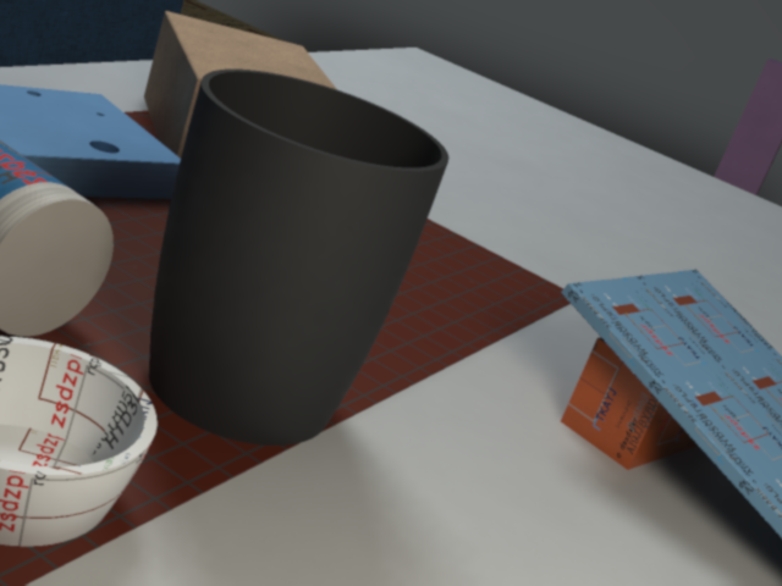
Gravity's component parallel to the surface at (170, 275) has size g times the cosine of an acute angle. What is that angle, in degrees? 5 deg
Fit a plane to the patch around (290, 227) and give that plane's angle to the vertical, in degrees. 1 deg
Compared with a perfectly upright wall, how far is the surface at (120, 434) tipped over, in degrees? 14 deg
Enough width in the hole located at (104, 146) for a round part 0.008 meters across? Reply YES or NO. YES
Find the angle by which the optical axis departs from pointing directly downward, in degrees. 68 deg
